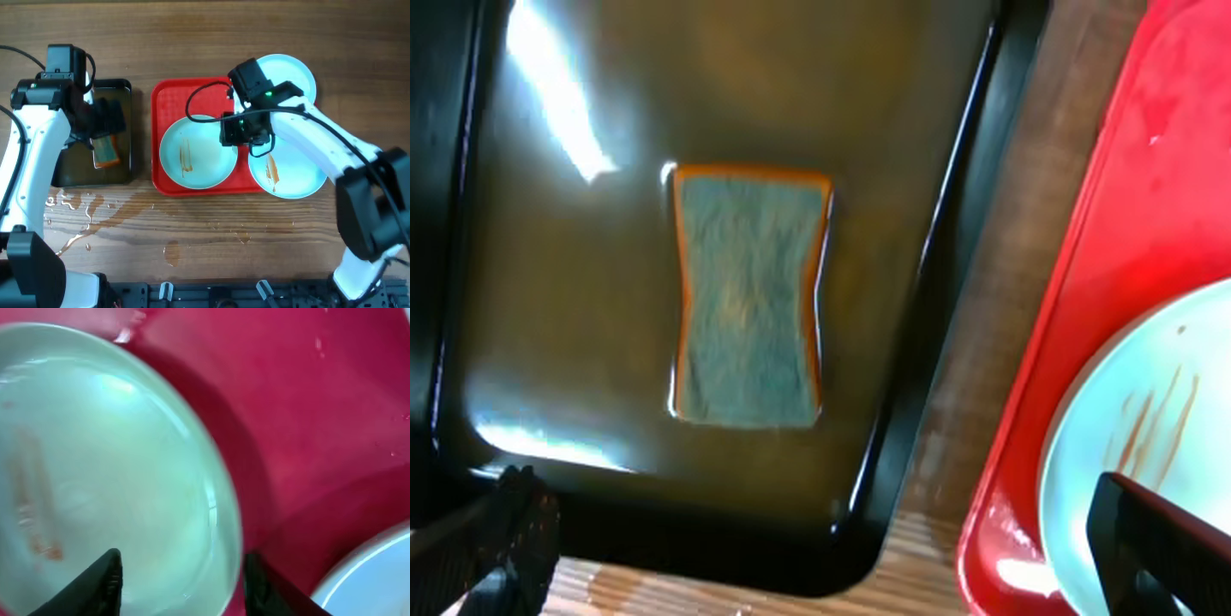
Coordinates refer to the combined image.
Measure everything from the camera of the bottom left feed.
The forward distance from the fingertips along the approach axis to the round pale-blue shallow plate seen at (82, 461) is 7 centimeters.
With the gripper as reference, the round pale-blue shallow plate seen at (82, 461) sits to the left.
